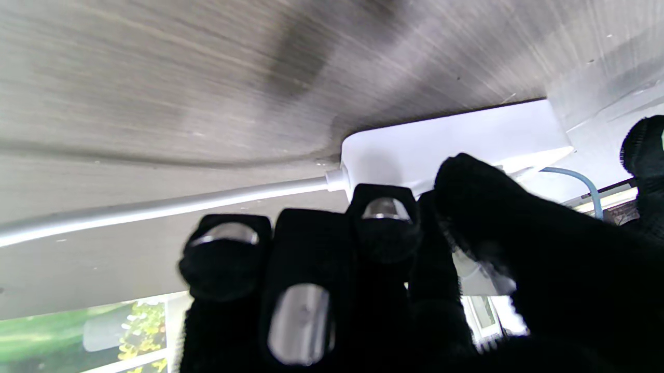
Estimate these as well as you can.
Of pixel (246, 29) and pixel (356, 108), the one nearer the lens is pixel (246, 29).
From the viewpoint of this photo, pixel (124, 174) is 11.3 cm away.
The distance between the lens and pixel (282, 46) is 7.9 cm.
Between pixel (356, 108) and pixel (246, 29), the distance is 5.4 cm.
From the lens, pixel (473, 29) is about 9.1 cm away.
The camera's distance to pixel (441, 139) is greater than its distance to pixel (147, 42) by 6.7 cm.
In the real scene, pixel (124, 174) and pixel (147, 42) are separated by 6.8 cm, point to point.
